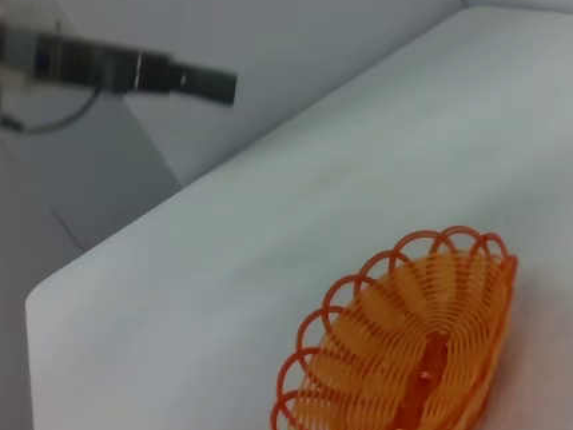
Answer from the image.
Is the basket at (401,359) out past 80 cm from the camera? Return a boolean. False
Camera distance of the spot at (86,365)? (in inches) It's roughly 26.8 in from the lens.
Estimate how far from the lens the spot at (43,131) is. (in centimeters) Estimated at 120.8 cm.
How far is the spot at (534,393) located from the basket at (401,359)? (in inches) About 3.6 in, straight-line.
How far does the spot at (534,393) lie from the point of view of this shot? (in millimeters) That's 409 mm.
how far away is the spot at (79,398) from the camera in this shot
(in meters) That's 0.641 m.
